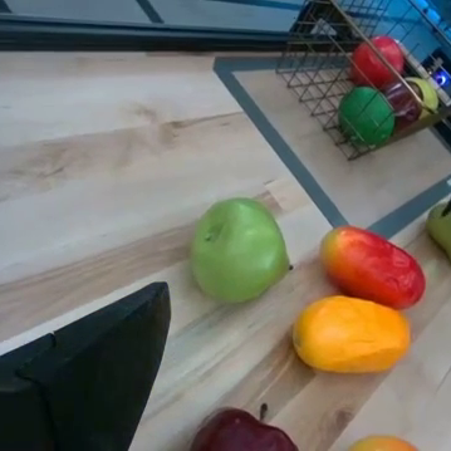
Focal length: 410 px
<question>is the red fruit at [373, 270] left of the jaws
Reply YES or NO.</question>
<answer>NO</answer>
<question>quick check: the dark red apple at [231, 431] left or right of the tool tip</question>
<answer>For the dark red apple at [231, 431], it's left.</answer>
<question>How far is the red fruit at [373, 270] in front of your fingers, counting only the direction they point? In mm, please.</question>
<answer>Estimated 226 mm.</answer>
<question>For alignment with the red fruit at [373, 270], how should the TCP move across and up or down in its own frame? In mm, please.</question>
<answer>Go 72 mm right and 100 mm down.</answer>
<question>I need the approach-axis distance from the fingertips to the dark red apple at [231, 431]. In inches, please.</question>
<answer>2.7 in more.</answer>
